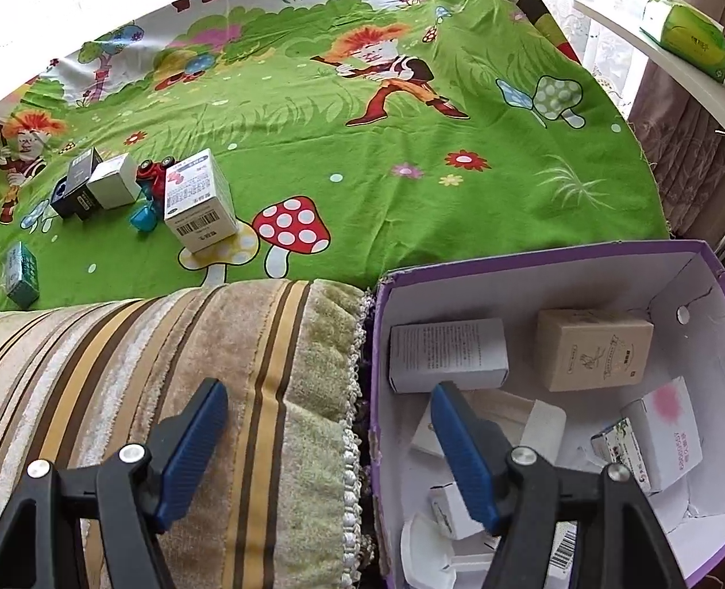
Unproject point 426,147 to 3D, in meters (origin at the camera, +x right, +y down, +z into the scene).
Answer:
(0.055, -0.122, 0.276)

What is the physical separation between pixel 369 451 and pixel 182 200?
19.7 centimetres

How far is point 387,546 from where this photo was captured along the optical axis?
13.0cm

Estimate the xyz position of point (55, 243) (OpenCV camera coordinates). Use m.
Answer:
(-0.330, -0.055, 0.273)

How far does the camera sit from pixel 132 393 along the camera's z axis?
4.40 inches

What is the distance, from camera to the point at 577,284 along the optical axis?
232 mm

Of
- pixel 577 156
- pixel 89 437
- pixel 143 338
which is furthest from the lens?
pixel 577 156

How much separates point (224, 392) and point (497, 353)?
18.5 cm

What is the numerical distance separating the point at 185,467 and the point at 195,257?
0.20 meters

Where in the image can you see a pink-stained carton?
(667, 432)

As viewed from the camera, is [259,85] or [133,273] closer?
[133,273]

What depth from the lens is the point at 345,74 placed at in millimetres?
375

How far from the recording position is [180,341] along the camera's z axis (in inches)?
5.28

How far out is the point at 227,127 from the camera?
0.33 meters

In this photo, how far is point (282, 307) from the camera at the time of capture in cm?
16.7

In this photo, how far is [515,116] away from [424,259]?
17.4 cm

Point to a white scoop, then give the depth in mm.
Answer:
(431,556), 183 mm

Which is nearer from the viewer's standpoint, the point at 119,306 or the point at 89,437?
the point at 89,437

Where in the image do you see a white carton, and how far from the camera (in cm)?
(448,355), 23.9 cm

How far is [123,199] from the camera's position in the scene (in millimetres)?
277

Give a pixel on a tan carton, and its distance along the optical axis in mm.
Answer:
(595, 349), 222 mm
